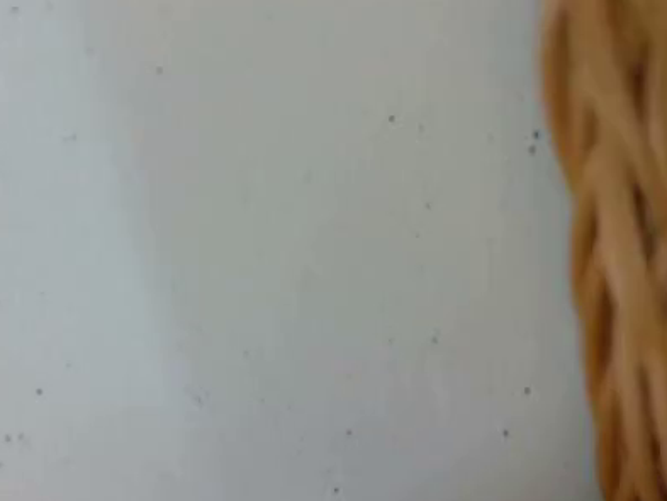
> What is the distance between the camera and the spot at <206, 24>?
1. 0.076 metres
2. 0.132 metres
2. 0.132 metres
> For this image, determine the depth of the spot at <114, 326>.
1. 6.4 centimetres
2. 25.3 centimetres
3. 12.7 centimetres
3. 12.7 centimetres
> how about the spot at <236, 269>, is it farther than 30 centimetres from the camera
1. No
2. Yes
1. No
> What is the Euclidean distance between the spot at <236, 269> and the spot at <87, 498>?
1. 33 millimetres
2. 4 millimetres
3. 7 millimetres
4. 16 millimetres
1. 33 millimetres
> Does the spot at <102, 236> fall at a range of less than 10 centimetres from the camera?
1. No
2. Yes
1. No
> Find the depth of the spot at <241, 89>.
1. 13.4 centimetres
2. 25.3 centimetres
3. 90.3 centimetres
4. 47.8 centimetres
1. 13.4 centimetres
